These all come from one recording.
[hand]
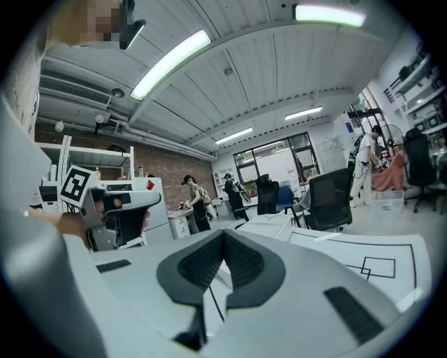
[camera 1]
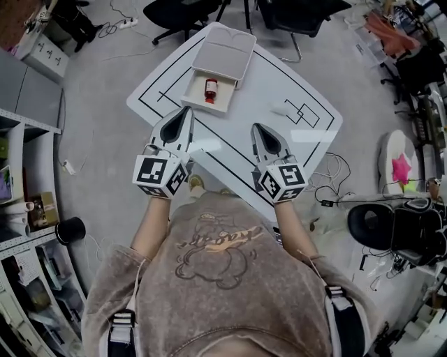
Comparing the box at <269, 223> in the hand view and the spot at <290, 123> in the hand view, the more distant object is the spot at <290, 123> in the hand view.
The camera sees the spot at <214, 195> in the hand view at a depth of 4.49 m.
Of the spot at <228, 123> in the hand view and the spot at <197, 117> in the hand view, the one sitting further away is the spot at <228, 123> in the hand view.
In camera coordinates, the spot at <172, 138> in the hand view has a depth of 3.01 m.
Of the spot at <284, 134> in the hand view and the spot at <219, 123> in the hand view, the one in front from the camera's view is the spot at <219, 123> in the hand view.
